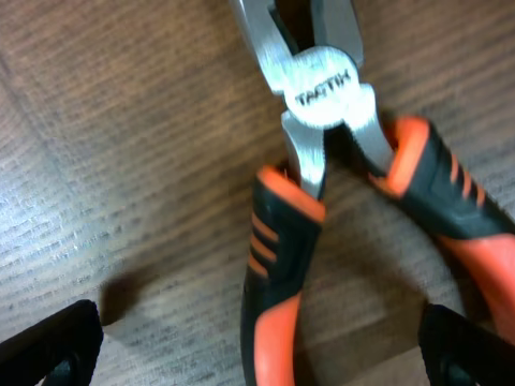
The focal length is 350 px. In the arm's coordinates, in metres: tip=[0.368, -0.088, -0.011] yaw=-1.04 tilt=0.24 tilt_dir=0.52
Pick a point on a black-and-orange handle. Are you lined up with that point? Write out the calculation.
Black-and-orange handle: pixel (432, 189)
Where the gripper would land: (258, 319)
Error right in the image ≈ 0.037 m
Error up in the image ≈ 0.039 m
Image right, in the arm's axes = (cos(yaw), sin(yaw)) = (cos(-1.04), sin(-1.04)) = (0.506, -0.862)
Image up, in the arm's axes = (-sin(yaw), cos(yaw)) = (0.862, 0.506)
Move = error right * image right + error up * image up = 0.037 * (0.506, -0.862) + 0.039 * (0.862, 0.506) = (0.052, -0.012) m
Target = tip + move = (0.368, -0.088) + (0.052, -0.012) = (0.420, -0.100) m
Length of the move = sqrt(0.052^2 + (-0.012)^2) = 0.053 m
Lined up (within 0.02 m)? 0.053 >= 0.02, so no
